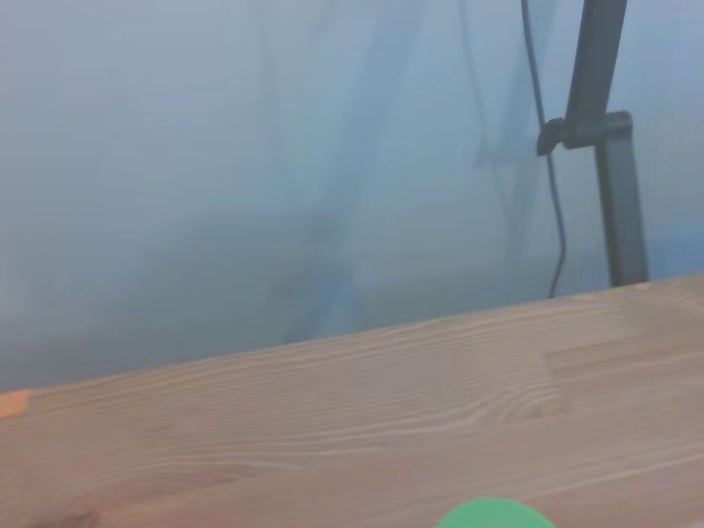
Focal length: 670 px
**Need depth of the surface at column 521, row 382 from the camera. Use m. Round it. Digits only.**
0.43

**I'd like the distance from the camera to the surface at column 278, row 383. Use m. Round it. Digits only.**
0.42

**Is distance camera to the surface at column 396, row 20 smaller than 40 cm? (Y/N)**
N

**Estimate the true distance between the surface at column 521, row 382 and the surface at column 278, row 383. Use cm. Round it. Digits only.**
15

